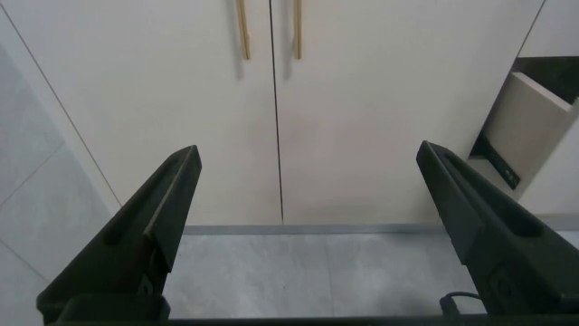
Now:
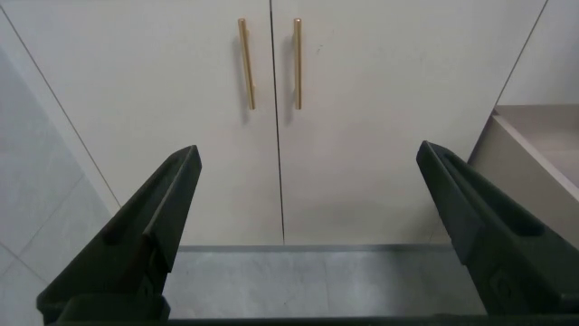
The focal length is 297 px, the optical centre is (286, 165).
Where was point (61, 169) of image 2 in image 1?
[39, 133]
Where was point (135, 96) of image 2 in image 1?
[117, 46]
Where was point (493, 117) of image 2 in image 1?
[513, 74]
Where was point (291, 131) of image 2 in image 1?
[290, 90]
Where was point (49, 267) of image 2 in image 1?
[23, 239]
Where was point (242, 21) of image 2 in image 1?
out of view
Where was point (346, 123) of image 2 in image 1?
[351, 81]
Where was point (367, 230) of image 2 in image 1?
[372, 208]
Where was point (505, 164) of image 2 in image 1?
[525, 125]
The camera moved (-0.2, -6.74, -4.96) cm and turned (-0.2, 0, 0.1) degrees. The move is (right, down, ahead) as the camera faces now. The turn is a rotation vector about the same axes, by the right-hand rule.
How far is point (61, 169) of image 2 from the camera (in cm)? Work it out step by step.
Match in image 1: (39, 133)
Lens distortion: small
With the camera's turn undone = (39, 133) rotated by (0.2, 0, -0.1) degrees = (39, 132)
Shift in y = 132 - 169 = -37 px
Pixels from centre = 132 - 165 = -33 px
Depth = (focal length * move down - pixels from centre * move ahead) / shift = (297 * (-6.74) - (-33) * (-4.96)) / (-37) = (-2001.78 - 163.68) / (-37) = -2165.46 / (-37) = 58.5 cm
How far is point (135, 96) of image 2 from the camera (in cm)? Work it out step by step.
Match in image 1: (117, 46)
Lens distortion: small
With the camera's turn undone = (117, 46) rotated by (0.2, 0, -0.1) degrees = (117, 45)
Shift in y = 45 - 96 = -51 px
Pixels from centre = 45 - 165 = -120 px
Depth = (focal length * move down - pixels from centre * move ahead) / shift = (297 * (-6.74) - (-120) * (-4.96)) / (-51) = (-2001.78 - 595.2) / (-51) = -2596.98 / (-51) = 50.9 cm
